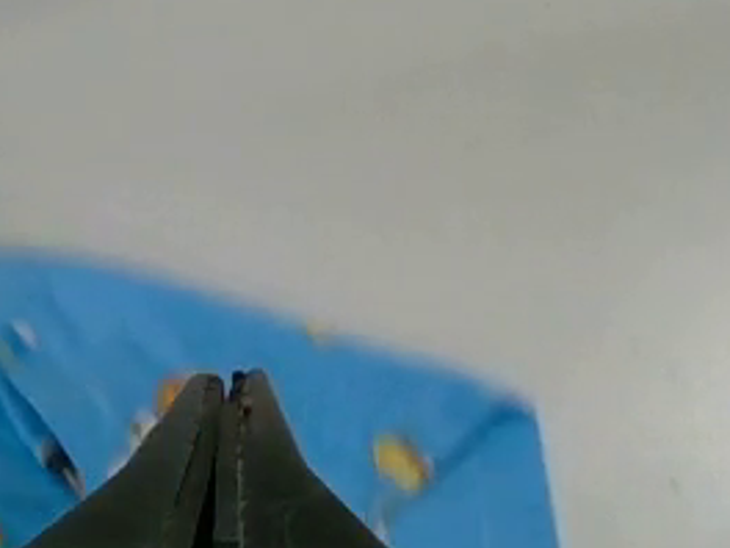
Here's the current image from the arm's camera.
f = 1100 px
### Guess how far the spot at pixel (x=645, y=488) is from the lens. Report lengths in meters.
0.45

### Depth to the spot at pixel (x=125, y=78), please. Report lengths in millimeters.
640

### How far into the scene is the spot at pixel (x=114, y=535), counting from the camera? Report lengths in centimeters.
9

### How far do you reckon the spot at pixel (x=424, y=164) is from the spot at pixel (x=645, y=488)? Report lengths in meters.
0.19

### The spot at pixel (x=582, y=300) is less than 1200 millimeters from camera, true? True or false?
true

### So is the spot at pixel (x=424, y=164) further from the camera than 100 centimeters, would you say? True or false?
false

